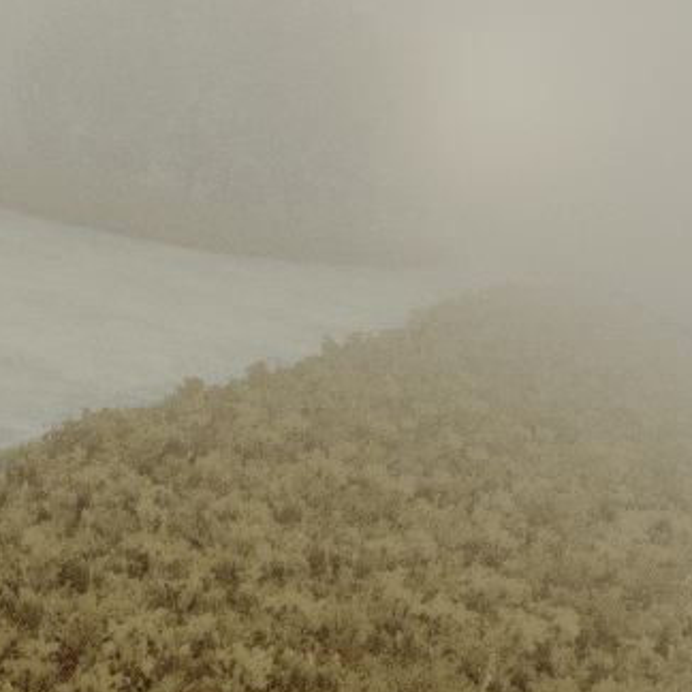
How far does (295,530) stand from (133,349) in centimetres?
973

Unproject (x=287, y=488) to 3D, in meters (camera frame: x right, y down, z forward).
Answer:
(-0.84, 2.14, 10.26)

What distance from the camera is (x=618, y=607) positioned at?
8537 millimetres

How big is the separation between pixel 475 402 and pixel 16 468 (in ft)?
32.6

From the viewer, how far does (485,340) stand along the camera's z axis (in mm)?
24963

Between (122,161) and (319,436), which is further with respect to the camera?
(122,161)

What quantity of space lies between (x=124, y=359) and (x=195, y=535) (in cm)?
818

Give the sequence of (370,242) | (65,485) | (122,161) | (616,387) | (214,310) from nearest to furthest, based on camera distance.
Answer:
(65,485)
(616,387)
(214,310)
(122,161)
(370,242)

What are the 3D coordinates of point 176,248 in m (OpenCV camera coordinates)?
(-7.50, -4.32, 31.77)

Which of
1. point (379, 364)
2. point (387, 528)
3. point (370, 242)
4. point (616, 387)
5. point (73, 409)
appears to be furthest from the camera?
point (370, 242)

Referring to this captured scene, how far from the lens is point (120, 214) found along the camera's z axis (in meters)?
34.5

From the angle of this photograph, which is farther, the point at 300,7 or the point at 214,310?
the point at 300,7

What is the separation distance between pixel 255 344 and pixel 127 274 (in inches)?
307

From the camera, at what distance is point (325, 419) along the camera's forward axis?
13.4m

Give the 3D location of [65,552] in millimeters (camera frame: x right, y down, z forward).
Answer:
(-2999, 2239, 7583)

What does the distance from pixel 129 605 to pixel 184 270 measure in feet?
73.4

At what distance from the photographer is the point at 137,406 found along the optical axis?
12.2 m

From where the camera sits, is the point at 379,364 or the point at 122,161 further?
the point at 122,161

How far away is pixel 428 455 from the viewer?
1228cm
